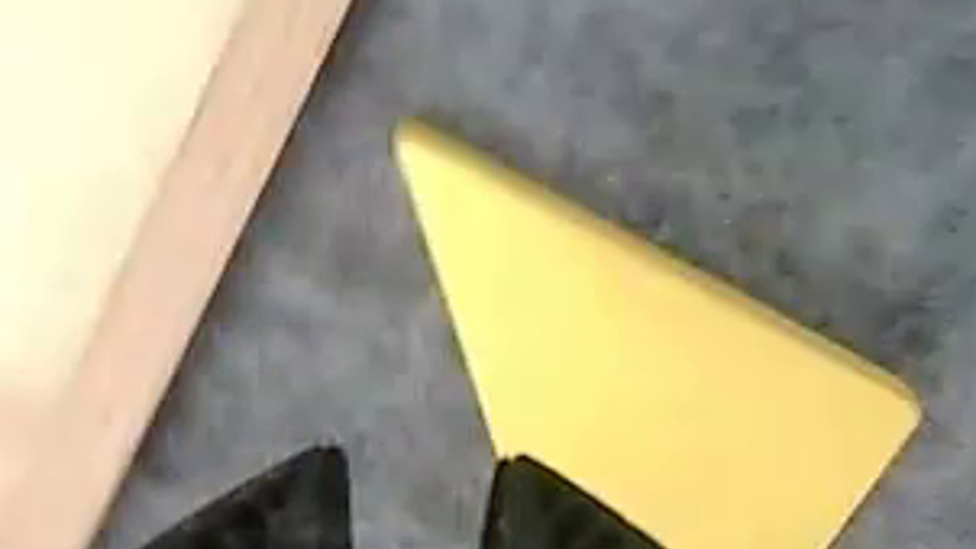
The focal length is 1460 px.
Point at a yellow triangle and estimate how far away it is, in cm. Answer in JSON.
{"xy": [651, 372], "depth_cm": 17.3}
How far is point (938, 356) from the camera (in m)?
0.181
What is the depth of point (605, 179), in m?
0.174
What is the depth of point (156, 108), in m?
0.167
